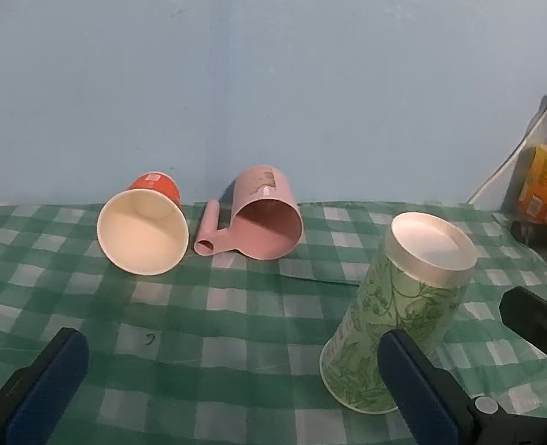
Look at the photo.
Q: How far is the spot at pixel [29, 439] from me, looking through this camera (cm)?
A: Approx. 5.4 centimeters
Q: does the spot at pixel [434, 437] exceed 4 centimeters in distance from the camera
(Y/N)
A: Y
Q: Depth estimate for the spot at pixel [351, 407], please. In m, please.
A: Approx. 0.231 meters
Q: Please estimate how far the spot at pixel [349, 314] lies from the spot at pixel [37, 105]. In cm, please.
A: Approx. 41.6 centimeters
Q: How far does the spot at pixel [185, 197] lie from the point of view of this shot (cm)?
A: Approx. 45.1 centimeters
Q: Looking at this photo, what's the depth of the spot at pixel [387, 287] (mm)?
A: Approx. 193 millimeters
